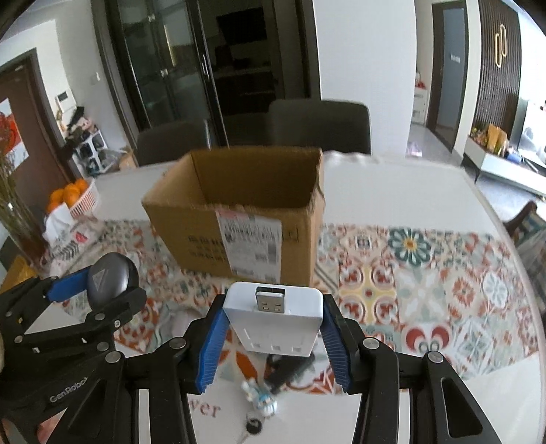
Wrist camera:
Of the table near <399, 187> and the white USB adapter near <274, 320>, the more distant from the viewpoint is the table.
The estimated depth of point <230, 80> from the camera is 2950 mm.
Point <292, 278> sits 304 mm from the camera.
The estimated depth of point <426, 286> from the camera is 298 mm.
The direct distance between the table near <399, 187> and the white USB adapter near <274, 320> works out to 511 mm.
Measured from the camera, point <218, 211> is 245 mm away.
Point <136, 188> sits 658 mm from the camera.
